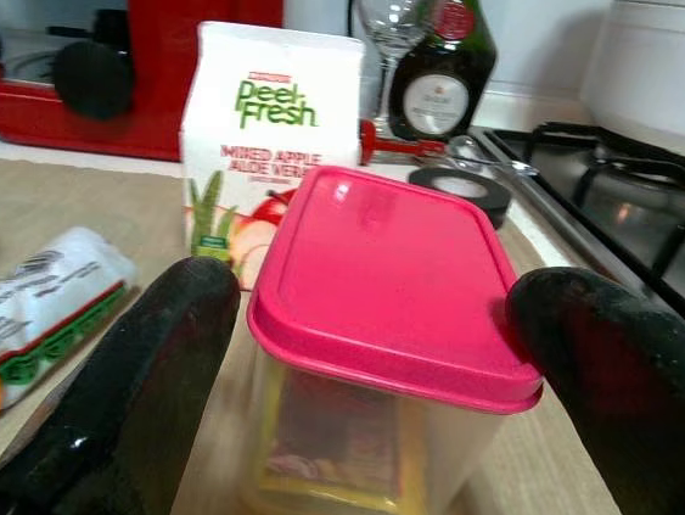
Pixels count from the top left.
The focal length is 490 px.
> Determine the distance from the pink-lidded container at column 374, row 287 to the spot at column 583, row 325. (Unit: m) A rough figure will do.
0.04 metres.
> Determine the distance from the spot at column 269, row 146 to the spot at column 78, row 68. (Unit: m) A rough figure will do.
0.19 metres.
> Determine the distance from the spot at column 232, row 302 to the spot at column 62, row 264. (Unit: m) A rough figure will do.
0.10 metres.
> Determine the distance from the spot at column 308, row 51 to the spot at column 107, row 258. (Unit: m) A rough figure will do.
0.11 metres.
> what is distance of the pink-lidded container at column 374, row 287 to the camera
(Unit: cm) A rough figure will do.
11 centimetres.
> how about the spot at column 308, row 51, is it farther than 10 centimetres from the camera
Yep.
